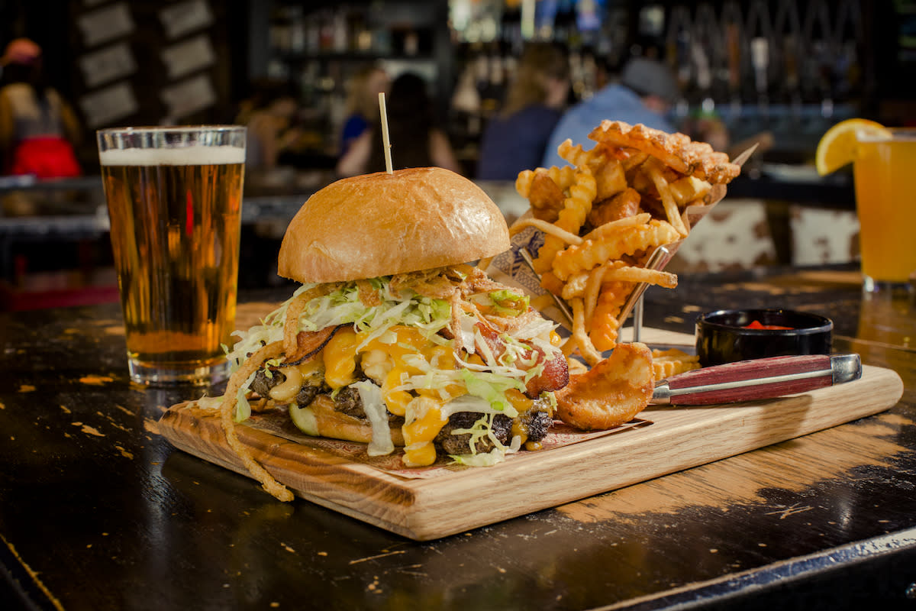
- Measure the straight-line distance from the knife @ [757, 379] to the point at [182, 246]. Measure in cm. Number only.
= 34.2
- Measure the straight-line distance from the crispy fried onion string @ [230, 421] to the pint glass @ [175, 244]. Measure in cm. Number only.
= 18.6
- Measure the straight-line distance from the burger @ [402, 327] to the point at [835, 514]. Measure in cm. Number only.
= 21.8
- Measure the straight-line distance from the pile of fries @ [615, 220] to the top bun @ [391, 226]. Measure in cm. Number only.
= 20.8
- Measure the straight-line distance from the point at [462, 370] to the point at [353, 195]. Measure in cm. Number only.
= 10.5
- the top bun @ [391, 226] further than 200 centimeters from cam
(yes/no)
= no
